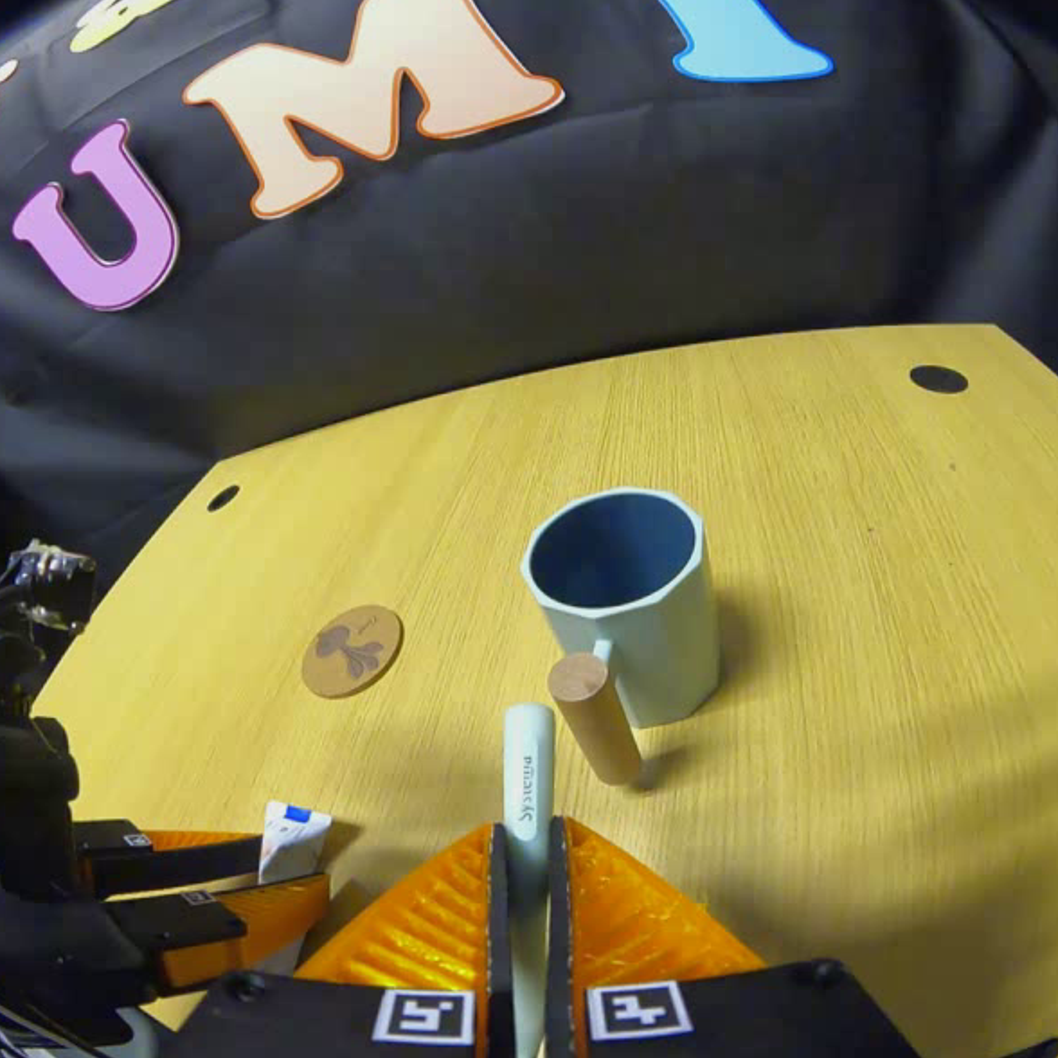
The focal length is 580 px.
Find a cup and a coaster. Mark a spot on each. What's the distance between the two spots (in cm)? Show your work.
Cup: pixel (616, 556), depth ≈ 28.4 cm
Coaster: pixel (351, 650), depth ≈ 39.5 cm
Difference in the image plane ≈ 18.2 cm
Depth difference = 39.5 − 28.4 = 11.1 cm
Distance = √(difference in the image plane² + depth difference²) = √(18.2² + 11.1²) = 21.3 cm
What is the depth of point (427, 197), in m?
0.480
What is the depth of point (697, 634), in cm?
24.1
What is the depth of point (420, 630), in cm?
39.2
